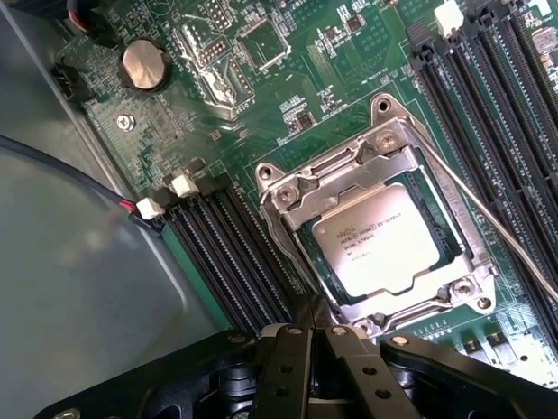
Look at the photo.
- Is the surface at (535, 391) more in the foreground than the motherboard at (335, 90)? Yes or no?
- yes
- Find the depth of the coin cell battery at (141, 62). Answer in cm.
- It's 15.4 centimeters away.
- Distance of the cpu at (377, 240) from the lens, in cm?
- I'd say 14.8 centimeters.
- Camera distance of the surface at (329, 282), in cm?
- The depth is 16.1 centimeters.
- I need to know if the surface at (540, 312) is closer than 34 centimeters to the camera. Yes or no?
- yes
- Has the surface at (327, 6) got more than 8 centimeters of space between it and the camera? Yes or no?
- yes
